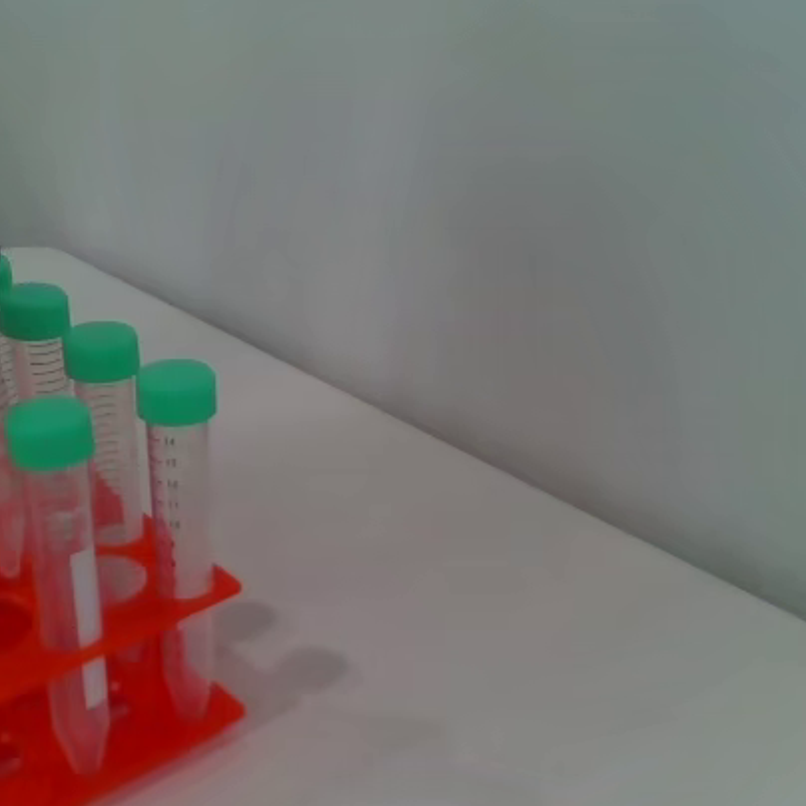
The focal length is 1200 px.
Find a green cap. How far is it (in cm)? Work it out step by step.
Position in the image: (174, 390)
Edges: (138, 393), (214, 393)
Size in the image = 214 - 138 = 76 px
Real size ≈ 1.9 cm
Distance = focal length × real size / size in the image = 1200 × 1.9 / 76 = 30.0 cm
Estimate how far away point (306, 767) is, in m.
0.375
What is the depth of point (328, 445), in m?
0.559
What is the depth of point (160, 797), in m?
0.362
